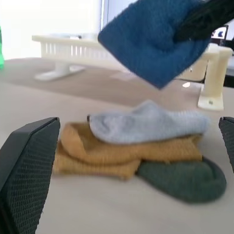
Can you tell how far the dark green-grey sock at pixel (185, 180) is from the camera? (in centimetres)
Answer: 21.5 centimeters.
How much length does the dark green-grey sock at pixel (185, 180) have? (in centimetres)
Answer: 7.3 centimeters.
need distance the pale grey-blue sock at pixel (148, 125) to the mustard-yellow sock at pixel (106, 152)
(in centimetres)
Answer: 6.6 centimeters.
